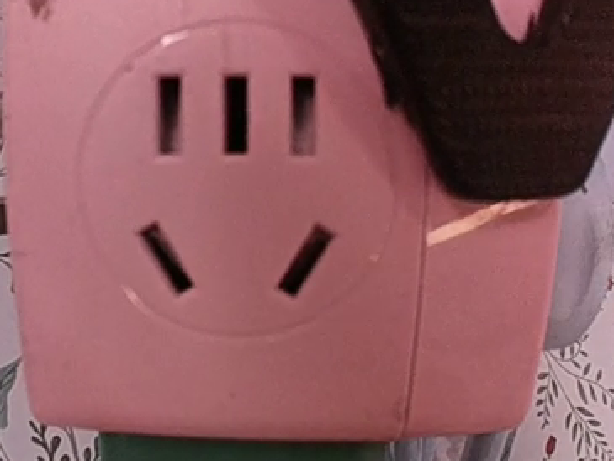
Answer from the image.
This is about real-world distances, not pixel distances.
Distance from the spot at pixel (217, 451) to the spot at pixel (105, 152)? A rough figure will do. Tell me briefly.
About 4 cm apart.
what is distance between the spot at pixel (37, 219) and the spot at pixel (481, 413)
A rough figure will do. Tell me briefly.
It comes to 5 cm.
Estimate the camera's range to the spot at pixel (481, 413). A rough figure will do. Tell me briefly.
Close to 6 cm.
